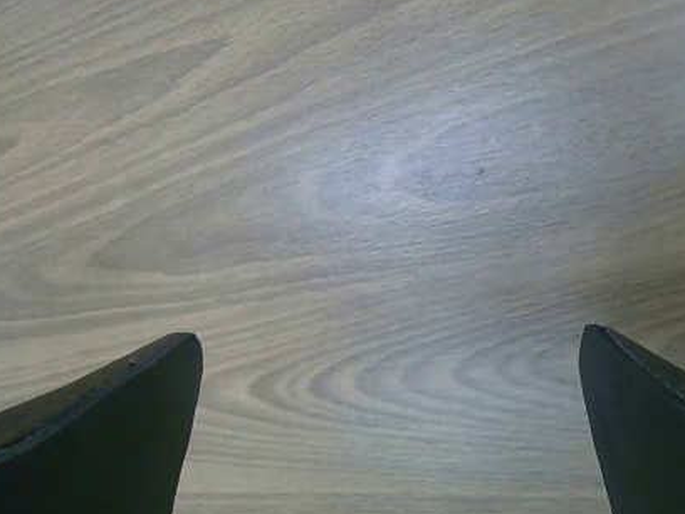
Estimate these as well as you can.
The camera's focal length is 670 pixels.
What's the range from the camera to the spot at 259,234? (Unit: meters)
0.257 meters

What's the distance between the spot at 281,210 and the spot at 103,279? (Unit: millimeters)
106 millimeters

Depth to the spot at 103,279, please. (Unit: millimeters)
308 millimeters

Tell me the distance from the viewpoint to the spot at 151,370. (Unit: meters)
0.125 meters

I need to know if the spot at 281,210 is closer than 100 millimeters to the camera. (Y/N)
N

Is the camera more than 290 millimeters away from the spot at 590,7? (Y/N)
N

